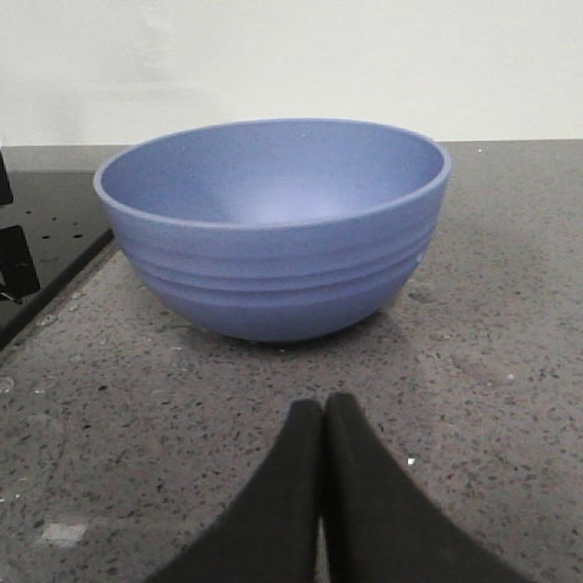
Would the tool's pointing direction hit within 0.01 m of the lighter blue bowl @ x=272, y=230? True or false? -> False
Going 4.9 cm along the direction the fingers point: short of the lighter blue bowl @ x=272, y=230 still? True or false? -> True
